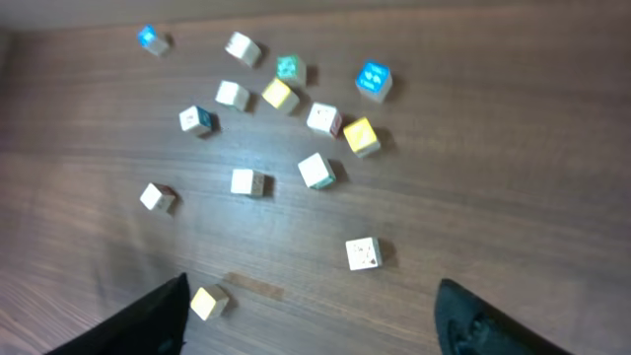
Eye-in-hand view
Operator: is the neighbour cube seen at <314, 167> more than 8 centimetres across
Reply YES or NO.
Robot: NO.
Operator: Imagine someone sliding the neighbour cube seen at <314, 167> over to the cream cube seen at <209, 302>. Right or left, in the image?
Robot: Left.
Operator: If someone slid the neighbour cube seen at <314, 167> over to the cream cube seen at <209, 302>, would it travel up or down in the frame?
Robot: Down.
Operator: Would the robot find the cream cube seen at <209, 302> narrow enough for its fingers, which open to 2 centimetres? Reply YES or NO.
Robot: NO.
